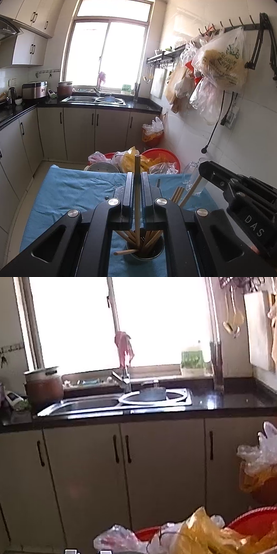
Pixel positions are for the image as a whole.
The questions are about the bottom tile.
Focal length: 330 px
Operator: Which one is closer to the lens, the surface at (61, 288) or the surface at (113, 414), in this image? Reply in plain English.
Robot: I'd say the surface at (113, 414).
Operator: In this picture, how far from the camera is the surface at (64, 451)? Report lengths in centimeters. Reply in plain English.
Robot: I'd estimate 149 centimetres.
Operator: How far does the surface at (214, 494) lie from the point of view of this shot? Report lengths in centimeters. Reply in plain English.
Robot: Somewhere near 144 centimetres.
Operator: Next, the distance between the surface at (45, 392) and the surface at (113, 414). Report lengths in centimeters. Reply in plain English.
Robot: ~59 centimetres
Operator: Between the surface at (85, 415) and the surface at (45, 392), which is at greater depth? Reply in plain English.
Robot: That would be the surface at (45, 392).
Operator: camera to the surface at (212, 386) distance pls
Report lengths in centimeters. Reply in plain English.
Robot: Looks like 183 centimetres.
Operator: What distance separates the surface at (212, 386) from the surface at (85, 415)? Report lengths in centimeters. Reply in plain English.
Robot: About 77 centimetres.
